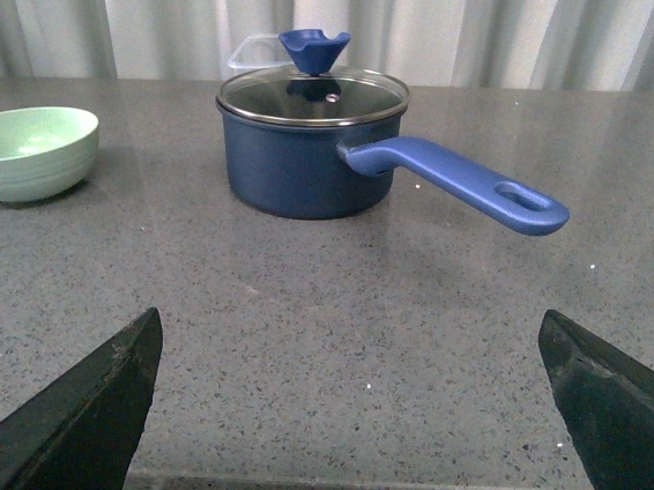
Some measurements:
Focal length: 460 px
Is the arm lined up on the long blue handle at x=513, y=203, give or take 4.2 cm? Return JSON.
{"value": false}
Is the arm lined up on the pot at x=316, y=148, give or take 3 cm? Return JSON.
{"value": false}
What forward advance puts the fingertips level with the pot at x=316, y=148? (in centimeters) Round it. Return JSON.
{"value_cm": 26}
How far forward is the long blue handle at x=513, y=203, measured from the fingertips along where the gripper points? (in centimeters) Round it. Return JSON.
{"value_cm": 12}
